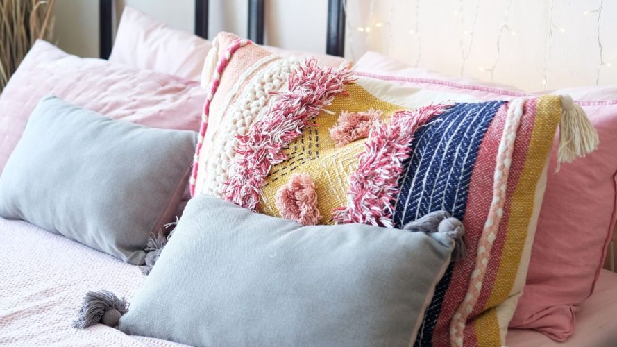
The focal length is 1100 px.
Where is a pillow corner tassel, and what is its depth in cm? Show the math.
Pixel: (575, 132)
Edges: (570, 96), (575, 158)
Size in pixels = √((575 - 570)² + (158 - 96)²) = 62 px
Real size ≈ 9.5 cm
Distance from the camera = focal length × real size / size in pixels = 1100 × 9.5 / 62 = 168.5 cm
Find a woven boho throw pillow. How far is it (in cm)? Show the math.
Pixel: (391, 175)
Edges: (206, 85), (530, 241)
Size in pixels = √((530 - 206)² + (241 - 85)²) = 360 px
Real size ≈ 56.9 cm
Distance from the camera = focal length × real size / size in pixels = 1100 × 56.9 / 360 = 173.9 cm
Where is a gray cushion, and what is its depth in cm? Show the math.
Pixel: (293, 295)
Edges: (148, 278), (423, 309)
Size in pixels = √((423 - 148)² + (309 - 278)²) = 277 px
Real size ≈ 41.0 cm
Distance from the camera = focal length × real size / size in pixels = 1100 × 41.0 / 277 = 162.8 cm
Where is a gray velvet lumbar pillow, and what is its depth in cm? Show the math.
Pixel: (96, 178)
Edges: (3, 168), (187, 188)
Size in pixels = √((187 - 3)² + (188 - 168)²) = 185 px
Real size ≈ 36.3 cm
Distance from the camera = focal length × real size / size in pixels = 1100 × 36.3 / 185 = 215.8 cm
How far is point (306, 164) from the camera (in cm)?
184.0
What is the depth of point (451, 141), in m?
1.704
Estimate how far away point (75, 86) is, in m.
2.505
